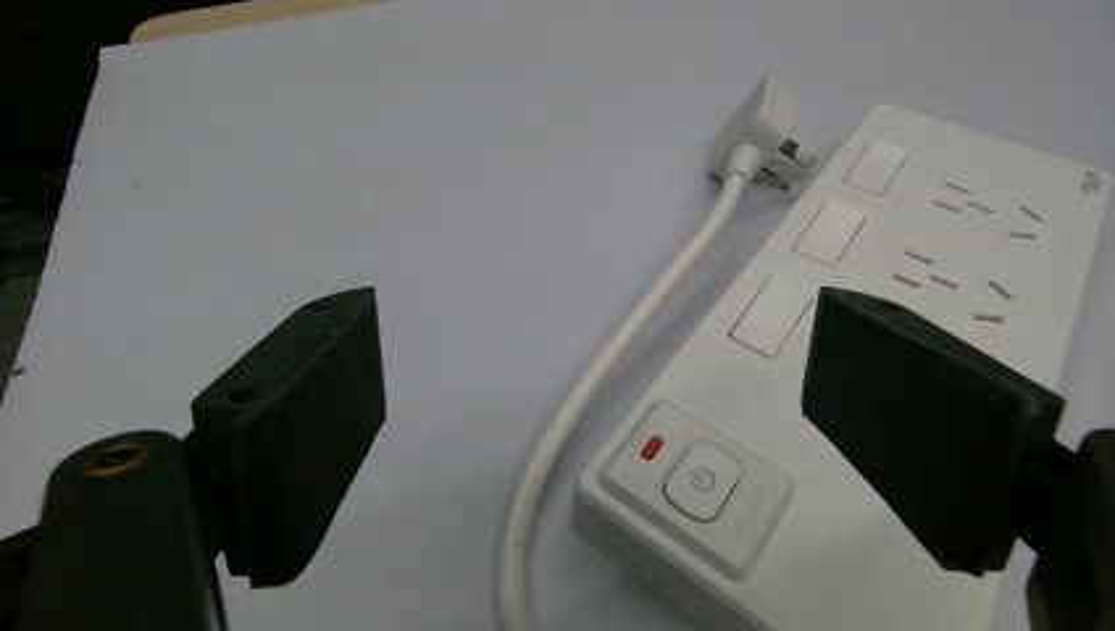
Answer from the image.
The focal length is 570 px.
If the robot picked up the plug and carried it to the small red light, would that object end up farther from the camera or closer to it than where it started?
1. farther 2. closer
2.
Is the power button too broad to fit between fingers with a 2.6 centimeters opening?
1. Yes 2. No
2.
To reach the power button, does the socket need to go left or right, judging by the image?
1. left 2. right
1.
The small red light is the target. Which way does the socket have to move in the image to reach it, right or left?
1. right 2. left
2.
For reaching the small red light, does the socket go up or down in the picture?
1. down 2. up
1.
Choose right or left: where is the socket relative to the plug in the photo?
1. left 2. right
2.
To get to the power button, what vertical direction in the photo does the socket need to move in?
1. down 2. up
1.
